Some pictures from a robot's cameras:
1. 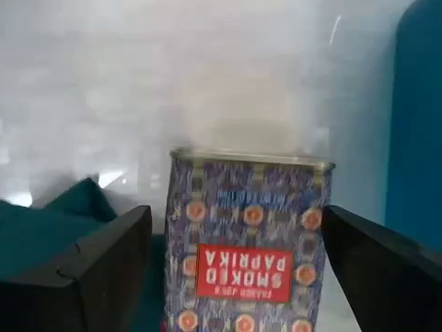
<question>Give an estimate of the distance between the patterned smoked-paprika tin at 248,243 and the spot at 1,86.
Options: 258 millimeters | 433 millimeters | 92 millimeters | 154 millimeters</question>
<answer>154 millimeters</answer>
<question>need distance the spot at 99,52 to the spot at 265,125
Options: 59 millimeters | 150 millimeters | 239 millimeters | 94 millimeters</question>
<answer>94 millimeters</answer>
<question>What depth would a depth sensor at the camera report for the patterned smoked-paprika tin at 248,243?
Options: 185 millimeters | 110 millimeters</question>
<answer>110 millimeters</answer>
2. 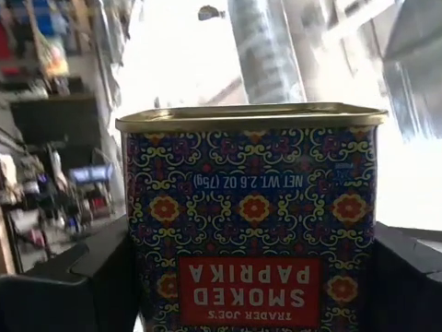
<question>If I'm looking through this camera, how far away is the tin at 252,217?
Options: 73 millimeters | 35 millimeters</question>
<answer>73 millimeters</answer>
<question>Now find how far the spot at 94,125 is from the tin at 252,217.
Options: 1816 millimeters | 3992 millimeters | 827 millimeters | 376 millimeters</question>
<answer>3992 millimeters</answer>
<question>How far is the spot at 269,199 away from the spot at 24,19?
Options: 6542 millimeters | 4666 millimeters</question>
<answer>4666 millimeters</answer>
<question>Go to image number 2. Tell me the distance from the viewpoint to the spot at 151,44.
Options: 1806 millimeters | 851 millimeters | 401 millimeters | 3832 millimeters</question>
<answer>3832 millimeters</answer>
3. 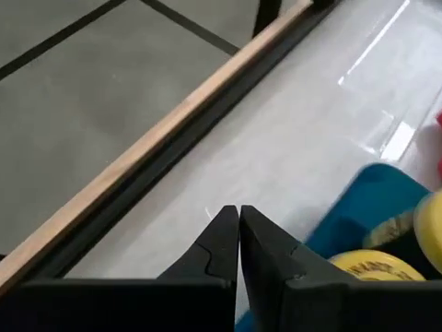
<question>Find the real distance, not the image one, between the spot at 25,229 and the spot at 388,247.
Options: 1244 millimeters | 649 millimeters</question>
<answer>1244 millimeters</answer>
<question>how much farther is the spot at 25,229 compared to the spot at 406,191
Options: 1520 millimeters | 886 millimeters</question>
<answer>886 millimeters</answer>
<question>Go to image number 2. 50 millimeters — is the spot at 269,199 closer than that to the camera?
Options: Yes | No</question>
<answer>No</answer>
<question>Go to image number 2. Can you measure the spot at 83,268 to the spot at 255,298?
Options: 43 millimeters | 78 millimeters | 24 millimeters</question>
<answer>43 millimeters</answer>
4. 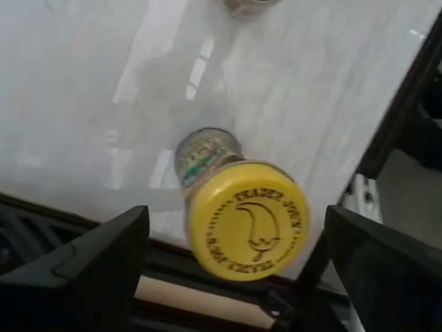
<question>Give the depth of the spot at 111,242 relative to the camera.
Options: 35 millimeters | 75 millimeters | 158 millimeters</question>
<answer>75 millimeters</answer>
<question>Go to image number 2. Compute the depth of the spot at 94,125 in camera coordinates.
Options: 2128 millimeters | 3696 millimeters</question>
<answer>3696 millimeters</answer>
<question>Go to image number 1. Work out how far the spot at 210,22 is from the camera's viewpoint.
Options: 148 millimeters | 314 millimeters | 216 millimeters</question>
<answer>148 millimeters</answer>
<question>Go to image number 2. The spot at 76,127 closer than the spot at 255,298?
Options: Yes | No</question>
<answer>No</answer>
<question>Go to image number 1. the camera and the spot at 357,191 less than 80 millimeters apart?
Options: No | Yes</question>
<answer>No</answer>
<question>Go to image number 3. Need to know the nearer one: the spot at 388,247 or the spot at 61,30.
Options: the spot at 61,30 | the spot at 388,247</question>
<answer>the spot at 388,247</answer>
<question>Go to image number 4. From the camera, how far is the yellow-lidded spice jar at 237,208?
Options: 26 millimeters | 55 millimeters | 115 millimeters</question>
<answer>115 millimeters</answer>
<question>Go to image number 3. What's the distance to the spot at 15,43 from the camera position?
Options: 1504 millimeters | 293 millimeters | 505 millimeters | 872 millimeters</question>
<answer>1504 millimeters</answer>
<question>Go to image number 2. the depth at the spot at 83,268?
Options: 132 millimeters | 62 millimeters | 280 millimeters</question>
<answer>62 millimeters</answer>
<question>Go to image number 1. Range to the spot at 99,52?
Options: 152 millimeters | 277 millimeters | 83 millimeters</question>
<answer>152 millimeters</answer>
